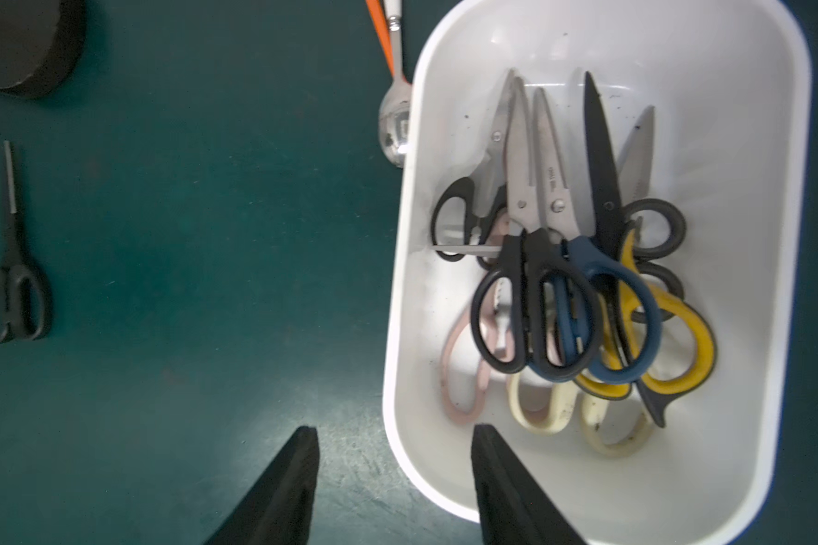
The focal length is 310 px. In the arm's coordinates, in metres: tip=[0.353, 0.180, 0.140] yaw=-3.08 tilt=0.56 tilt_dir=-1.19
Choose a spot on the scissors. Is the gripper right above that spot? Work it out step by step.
Scissors: at (17, 282)
Spot straight below the gripper: (422, 366)
Gap right in the picture ≈ -0.369 m
Gap up in the picture ≈ 0.052 m
Picture right, in the arm's axes = (cos(yaw), sin(yaw)) = (cos(-3.08), sin(-3.08)) = (-0.998, -0.062)
Picture up, in the arm's axes = (-sin(yaw), cos(yaw)) = (0.062, -0.998)
Move = gap right · picture right + gap up · picture up = -0.369 · (-0.998, -0.062) + 0.052 · (0.062, -0.998) = (0.371, -0.029) m
Goal = tip + move = (0.353, 0.180) + (0.371, -0.029) = (0.724, 0.151) m
Distance to move = √(0.371² + (-0.029)²) = 0.372 m
Lined up (within 0.02 m)? 0.372 ≥ 0.02, so no
